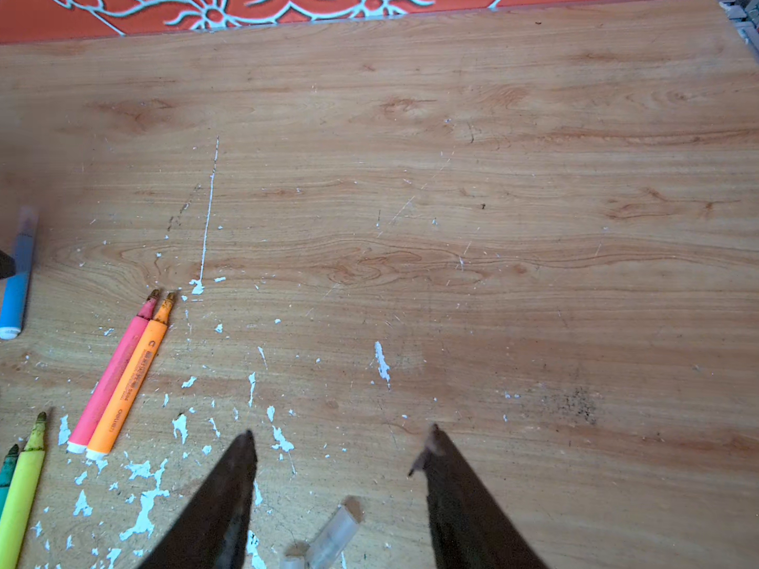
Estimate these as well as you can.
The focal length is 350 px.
How far should you strafe to line up with the blue pen near column 17, row 285? Use cm. Roughly is fine.
Answer:
left 30
fingers to the orange pen near column 112, row 421 how far
Use cm. Roughly is fine. Just the number.
Answer:
25
Relative to my gripper, is the pink pen near column 118, row 361 on the left or the right?
Answer:
left
How far forward must the end effector still travel before its fingertips draw even with the blue pen near column 17, row 285? Use cm. Roughly is fine. Just the number.
Answer:
22
